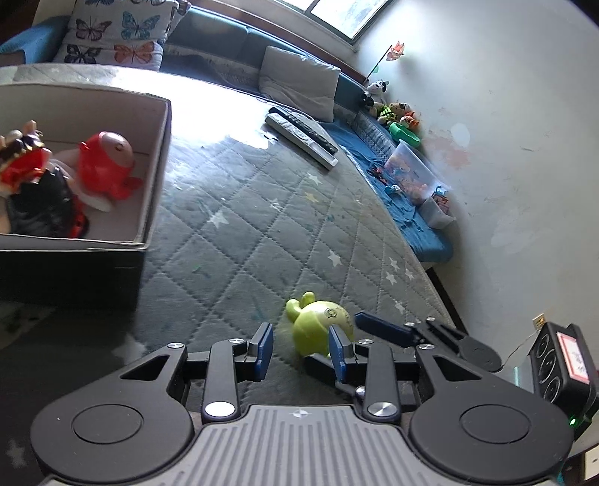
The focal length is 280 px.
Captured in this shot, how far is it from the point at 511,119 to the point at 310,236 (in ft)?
6.510

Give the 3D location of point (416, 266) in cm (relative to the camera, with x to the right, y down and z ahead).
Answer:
(19.7, 0.8, 45.0)

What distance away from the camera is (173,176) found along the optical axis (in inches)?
10.16

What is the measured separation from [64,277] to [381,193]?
1.551m

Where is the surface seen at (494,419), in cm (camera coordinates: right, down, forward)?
(4.7, 3.9, 4.8)

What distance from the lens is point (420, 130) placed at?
6.152 ft

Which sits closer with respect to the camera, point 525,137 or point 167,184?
point 167,184

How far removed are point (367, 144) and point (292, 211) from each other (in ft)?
6.324

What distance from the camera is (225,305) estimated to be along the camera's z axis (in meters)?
0.211

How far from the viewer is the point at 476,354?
0.189 meters

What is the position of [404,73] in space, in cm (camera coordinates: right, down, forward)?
(89.7, -165.1, 189.9)

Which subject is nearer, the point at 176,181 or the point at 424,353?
the point at 424,353

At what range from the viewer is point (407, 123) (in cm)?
188.9

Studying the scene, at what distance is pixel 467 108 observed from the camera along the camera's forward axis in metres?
1.555

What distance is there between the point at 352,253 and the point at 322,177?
0.161m

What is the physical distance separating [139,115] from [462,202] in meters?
1.972

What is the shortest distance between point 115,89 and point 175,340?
235 millimetres

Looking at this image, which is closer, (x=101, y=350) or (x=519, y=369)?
(x=101, y=350)

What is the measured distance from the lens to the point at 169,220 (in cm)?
22.5

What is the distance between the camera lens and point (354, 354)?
4.20 inches

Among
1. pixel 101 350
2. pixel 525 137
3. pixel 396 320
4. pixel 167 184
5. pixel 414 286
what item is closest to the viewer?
pixel 101 350

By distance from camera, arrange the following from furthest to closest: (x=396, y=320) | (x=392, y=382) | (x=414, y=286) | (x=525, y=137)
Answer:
1. (x=525, y=137)
2. (x=414, y=286)
3. (x=396, y=320)
4. (x=392, y=382)

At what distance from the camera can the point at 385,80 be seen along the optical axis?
2.052m
